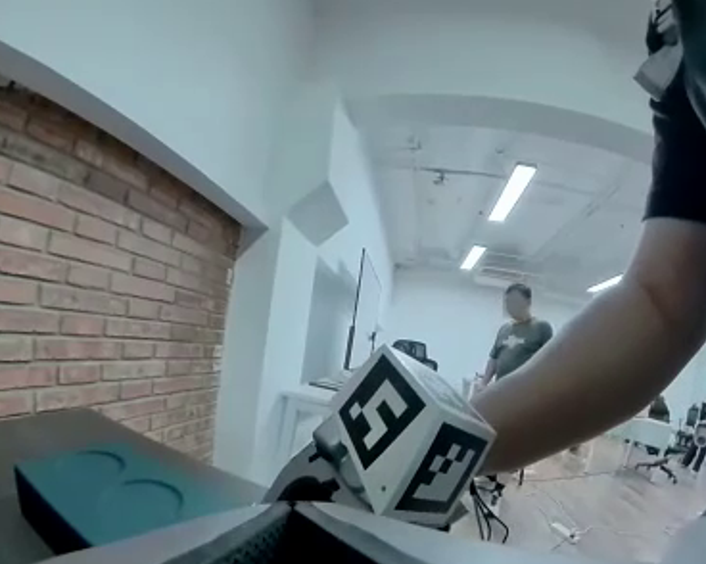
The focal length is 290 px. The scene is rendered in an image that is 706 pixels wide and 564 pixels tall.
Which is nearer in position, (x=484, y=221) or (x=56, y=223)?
(x=56, y=223)

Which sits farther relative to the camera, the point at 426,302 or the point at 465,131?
the point at 426,302

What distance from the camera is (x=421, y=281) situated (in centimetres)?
532.3

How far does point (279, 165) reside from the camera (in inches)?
46.75

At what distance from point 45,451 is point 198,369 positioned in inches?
26.35

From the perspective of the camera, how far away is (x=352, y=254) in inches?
100.00

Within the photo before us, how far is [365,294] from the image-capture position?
2358mm

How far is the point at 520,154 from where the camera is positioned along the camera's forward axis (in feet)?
9.670

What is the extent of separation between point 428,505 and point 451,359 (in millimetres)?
5299

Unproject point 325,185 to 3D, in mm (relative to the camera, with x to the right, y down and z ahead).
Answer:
(-101, -383, 1164)

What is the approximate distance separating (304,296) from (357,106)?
97.8cm

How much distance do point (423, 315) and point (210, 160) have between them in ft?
15.656

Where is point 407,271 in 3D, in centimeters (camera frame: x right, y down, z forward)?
(97.6, -19.9, 538.1)

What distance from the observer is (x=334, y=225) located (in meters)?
1.461

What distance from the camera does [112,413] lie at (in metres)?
0.544

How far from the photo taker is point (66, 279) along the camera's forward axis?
0.464 meters

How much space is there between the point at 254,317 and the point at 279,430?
0.531 meters

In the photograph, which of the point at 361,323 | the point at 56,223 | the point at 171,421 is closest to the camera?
the point at 56,223

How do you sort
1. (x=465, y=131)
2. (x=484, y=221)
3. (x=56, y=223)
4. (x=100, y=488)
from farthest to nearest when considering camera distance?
(x=484, y=221) > (x=465, y=131) > (x=56, y=223) > (x=100, y=488)

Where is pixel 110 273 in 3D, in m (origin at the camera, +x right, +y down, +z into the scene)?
(-0.598, -0.056, 0.584)

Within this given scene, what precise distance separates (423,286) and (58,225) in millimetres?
5196

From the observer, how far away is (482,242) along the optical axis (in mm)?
5061

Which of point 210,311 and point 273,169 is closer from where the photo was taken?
point 210,311
